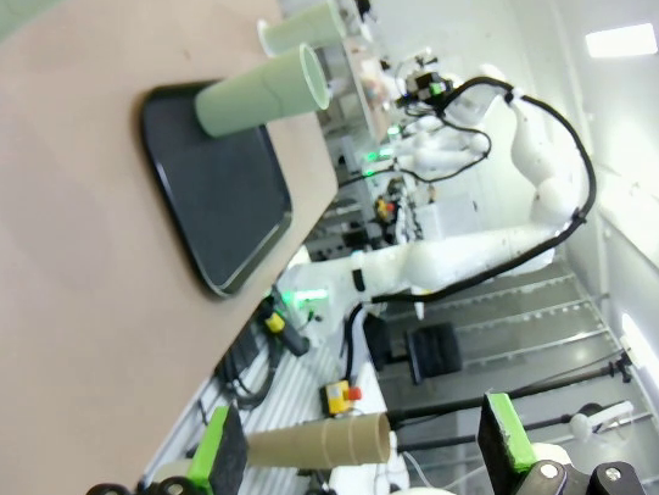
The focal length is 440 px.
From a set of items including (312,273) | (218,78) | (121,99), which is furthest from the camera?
(312,273)

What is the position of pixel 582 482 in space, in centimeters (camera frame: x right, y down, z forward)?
(6.8, 6.2, 9.3)

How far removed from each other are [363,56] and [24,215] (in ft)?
7.399

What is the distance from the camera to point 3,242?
9.96 inches

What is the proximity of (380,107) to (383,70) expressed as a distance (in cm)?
25.3

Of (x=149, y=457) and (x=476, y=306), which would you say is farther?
(x=476, y=306)

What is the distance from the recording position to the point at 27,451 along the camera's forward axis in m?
0.228

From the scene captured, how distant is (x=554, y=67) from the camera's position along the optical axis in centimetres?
407.9

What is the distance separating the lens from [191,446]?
600 millimetres

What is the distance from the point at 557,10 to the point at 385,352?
3.693 metres

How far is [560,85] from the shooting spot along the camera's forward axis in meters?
4.073

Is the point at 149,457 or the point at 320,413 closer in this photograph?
the point at 149,457

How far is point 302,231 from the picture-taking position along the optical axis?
33.02 inches

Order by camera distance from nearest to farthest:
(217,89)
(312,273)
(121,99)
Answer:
(121,99) → (217,89) → (312,273)

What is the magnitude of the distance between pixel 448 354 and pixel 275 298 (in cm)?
295.7

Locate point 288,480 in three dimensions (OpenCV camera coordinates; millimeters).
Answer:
(-84, 473, 814)

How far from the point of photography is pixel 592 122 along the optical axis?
3.652 meters

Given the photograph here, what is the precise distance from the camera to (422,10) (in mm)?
4538

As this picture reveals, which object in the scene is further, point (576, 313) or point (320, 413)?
point (576, 313)

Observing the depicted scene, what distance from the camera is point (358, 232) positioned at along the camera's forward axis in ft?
9.639

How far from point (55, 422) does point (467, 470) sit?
359.3 cm

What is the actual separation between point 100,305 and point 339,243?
8.991 ft

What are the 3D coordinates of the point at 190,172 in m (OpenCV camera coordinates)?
(-0.167, -0.091, 0.513)
